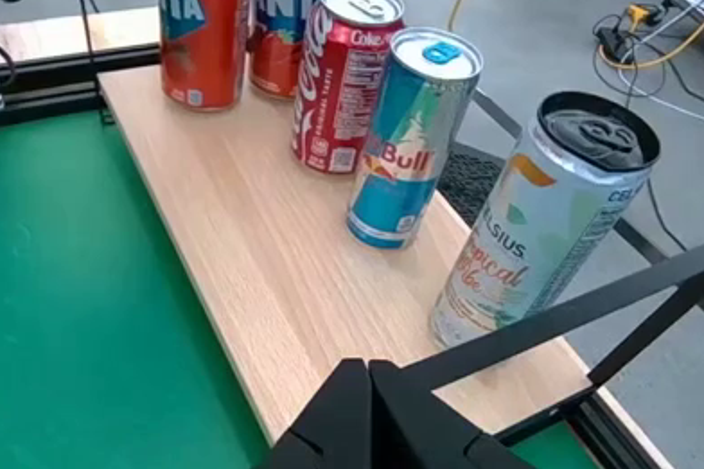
width of the blue-tabbed can at (x=435, y=60) = 47 mm
the blue-tabbed can at (x=435, y=60) longest visible dimension = 139 mm
